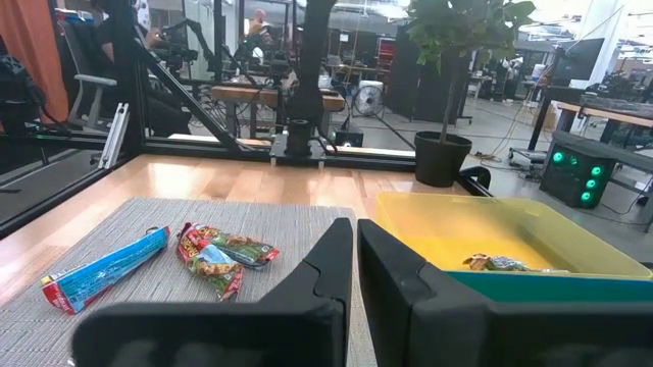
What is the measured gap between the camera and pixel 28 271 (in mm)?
342

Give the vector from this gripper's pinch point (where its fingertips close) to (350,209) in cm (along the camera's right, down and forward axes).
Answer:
(3.3, 2.6, 44.7)

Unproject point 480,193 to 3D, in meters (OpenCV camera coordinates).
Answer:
(0.310, 0.020, 0.657)

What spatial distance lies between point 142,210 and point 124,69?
1.135 feet

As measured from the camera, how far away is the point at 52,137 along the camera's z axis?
709 mm

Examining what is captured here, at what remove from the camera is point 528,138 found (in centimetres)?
451.9

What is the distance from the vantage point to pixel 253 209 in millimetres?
523

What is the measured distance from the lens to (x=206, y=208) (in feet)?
1.678

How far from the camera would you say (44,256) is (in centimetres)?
36.7

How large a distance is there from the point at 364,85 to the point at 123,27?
449.0cm

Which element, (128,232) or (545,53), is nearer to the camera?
(128,232)

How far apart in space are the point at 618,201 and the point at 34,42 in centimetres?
514.5

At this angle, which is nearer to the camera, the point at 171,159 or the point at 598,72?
the point at 171,159

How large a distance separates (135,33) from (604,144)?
12.985 feet

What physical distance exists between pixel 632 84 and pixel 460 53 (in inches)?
144.51

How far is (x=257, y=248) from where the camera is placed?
38.3 centimetres

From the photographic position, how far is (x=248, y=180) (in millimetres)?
635

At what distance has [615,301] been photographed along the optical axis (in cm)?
31.3

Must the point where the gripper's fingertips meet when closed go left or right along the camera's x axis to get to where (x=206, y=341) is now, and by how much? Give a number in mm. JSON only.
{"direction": "left", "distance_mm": 23}

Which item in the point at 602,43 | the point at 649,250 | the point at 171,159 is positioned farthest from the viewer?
the point at 602,43

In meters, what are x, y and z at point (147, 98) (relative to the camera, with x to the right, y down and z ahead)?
(-0.382, -0.183, 0.707)

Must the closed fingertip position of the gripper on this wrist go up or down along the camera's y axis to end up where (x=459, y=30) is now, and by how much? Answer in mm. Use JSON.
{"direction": "up", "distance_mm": 302}

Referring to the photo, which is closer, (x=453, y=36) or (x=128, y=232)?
(x=128, y=232)

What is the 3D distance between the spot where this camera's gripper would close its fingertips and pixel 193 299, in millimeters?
271

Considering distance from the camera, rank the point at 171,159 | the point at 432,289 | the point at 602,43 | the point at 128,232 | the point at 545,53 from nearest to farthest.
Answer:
the point at 432,289 < the point at 128,232 < the point at 171,159 < the point at 602,43 < the point at 545,53

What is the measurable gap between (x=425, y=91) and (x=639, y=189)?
2764mm

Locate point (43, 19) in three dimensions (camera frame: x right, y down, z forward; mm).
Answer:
(-2123, -1233, 2471)
